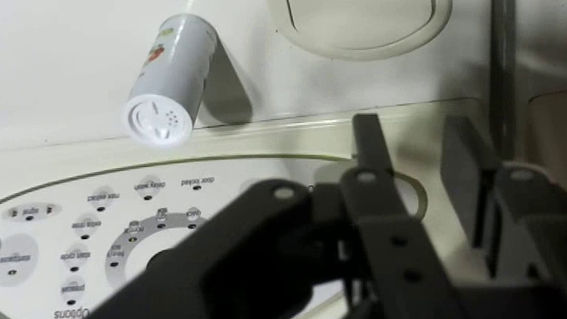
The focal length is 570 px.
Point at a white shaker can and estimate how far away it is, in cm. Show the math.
Position in the image: (167, 92)
Opposite edges: (141, 71), (204, 89)
Size in pixels = √((204 - 141)² + (89 - 71)²) = 66 px
Actual size ≈ 3.8 cm
Distance from the camera = focal length × actual size / size in pixels = 570 × 3.8 / 66 = 32.8 cm
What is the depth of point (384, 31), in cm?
38.3
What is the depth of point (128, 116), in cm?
32.7
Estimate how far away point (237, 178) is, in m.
0.421
